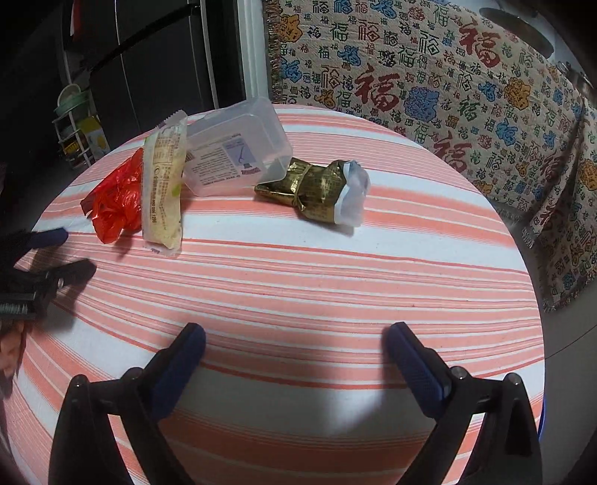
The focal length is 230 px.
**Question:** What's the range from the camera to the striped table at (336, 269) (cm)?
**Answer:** Approximately 14.1 centimetres.

